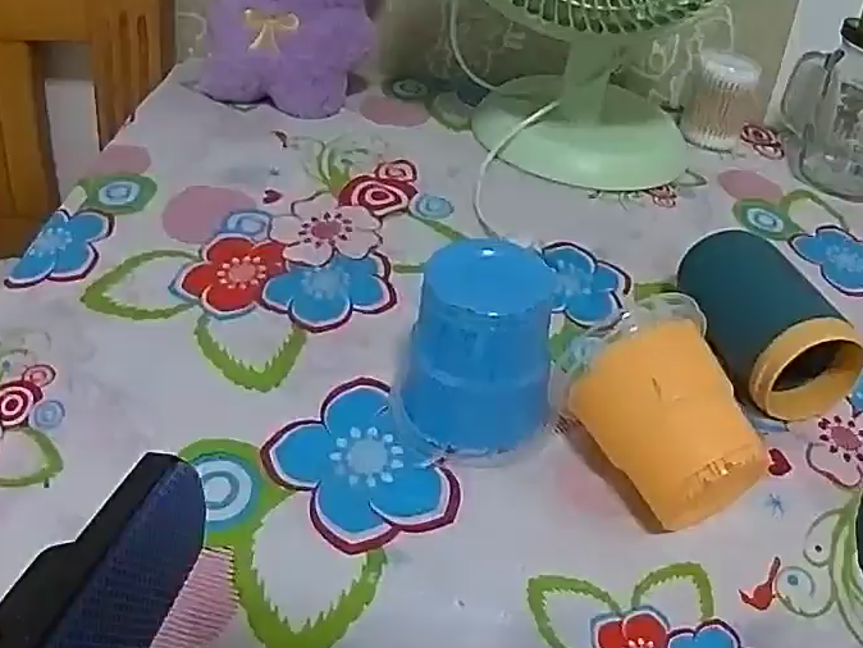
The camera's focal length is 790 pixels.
Prompt: Measure longest side of the blue cup @ [476, 366]. Tell me briefly.
Response: End to end, the blue cup @ [476, 366] spans about 9.3 cm.

Prompt: What gripper opening do I need for the blue cup @ [476, 366]? Tell me briefly.
Response: In reality, the blue cup @ [476, 366] is 5.8 cm wide.

Prompt: How far is the orange cup @ [654, 395] from the blue cup @ [476, 366]? Tell me briefly.
Response: Between the orange cup @ [654, 395] and the blue cup @ [476, 366], the distance is 7.2 cm.

Prompt: Tell me how far into the scene the blue cup @ [476, 366] sits, measured from the camera. Tell me briefly.
Response: The blue cup @ [476, 366] sits 31.0 cm from the camera.

